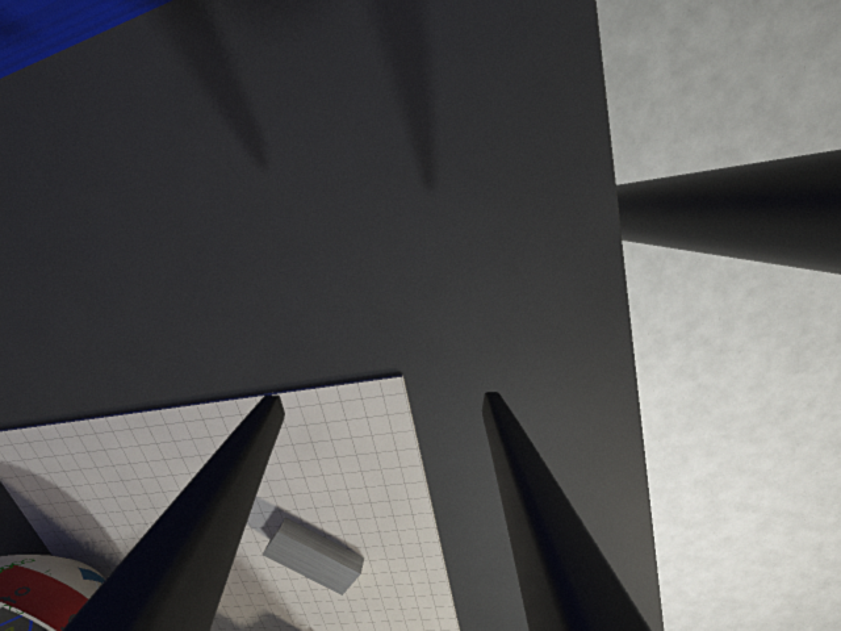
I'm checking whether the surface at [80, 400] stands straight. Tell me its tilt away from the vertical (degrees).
~90°

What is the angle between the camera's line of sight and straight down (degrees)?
~18°

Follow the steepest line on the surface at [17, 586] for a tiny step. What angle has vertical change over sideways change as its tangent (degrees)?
~76°

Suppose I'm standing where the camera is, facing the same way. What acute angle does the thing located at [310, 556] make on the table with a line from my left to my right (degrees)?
~33°

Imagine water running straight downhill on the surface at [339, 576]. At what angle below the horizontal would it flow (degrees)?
~0°

